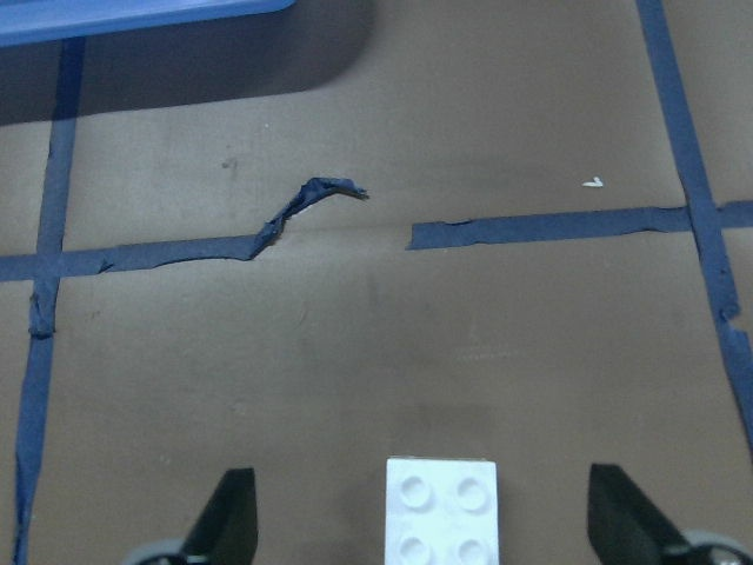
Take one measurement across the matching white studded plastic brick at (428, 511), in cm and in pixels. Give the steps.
Physical size ≈ 3.1 cm
Endpoints: (386, 511), (497, 511)
Size in the image = 497 - 386 = 111 px
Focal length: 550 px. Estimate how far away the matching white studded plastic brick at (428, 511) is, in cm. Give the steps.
Distance from the camera = focal length × physical size / size in the image = 550 × 3.1 / 111 = 15.4 cm
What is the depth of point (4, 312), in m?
0.199
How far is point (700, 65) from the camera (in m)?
0.212
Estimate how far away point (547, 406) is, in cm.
18.0
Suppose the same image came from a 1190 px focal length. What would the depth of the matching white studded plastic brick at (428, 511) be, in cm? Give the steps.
Distance from the camera = focal length × physical size / size in the image = 1190 × 3.1 / 111 = 33.2 cm
